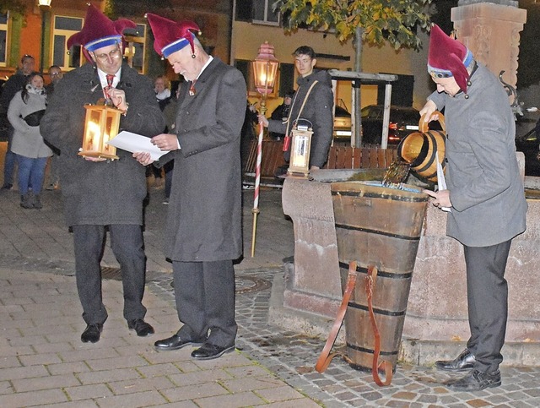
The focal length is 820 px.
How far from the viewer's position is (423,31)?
3291cm

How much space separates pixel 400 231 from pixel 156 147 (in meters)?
1.62

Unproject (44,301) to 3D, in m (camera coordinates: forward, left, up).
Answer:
(6.68, 1.83, -0.79)

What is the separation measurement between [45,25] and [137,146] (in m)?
27.5

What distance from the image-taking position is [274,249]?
9.41 metres

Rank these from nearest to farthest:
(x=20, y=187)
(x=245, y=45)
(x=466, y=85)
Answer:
(x=466, y=85) → (x=20, y=187) → (x=245, y=45)

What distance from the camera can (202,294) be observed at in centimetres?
552

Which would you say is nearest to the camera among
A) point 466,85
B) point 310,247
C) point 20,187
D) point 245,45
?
point 466,85

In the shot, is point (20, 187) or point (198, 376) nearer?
point (198, 376)

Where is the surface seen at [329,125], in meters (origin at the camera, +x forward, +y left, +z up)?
(7.85, -0.57, 0.75)

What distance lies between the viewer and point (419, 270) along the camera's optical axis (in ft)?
17.8

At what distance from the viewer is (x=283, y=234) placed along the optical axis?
411 inches

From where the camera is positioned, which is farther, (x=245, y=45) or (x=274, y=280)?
(x=245, y=45)

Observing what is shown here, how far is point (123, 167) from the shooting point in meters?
5.54

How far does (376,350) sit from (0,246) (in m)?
5.32

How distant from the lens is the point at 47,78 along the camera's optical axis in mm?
28516

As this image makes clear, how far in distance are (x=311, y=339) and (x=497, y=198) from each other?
1800 mm

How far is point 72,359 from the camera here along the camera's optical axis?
5230 millimetres

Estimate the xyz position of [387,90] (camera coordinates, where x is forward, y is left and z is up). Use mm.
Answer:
(12750, -1821, 1749)

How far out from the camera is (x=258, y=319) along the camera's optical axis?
6.36m

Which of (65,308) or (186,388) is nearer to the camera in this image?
(186,388)

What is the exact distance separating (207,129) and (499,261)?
6.30 ft

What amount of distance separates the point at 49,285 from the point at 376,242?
11.4ft
